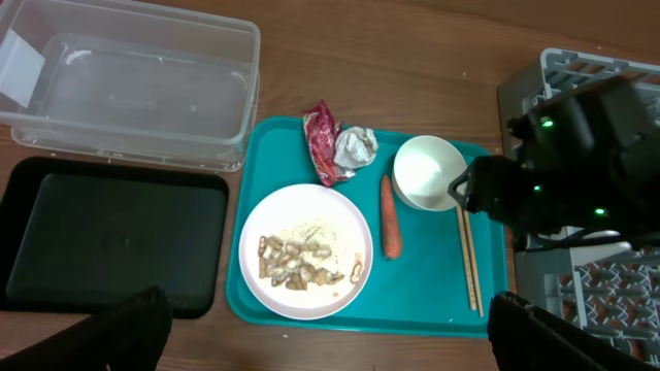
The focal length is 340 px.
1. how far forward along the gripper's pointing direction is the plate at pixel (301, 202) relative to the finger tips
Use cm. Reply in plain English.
Roughly 36.0 centimetres.
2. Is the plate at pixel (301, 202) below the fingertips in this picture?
No.
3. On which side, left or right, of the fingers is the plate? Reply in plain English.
Left, no doubt.
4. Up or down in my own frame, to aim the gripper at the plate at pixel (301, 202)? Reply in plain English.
The gripper should go down.
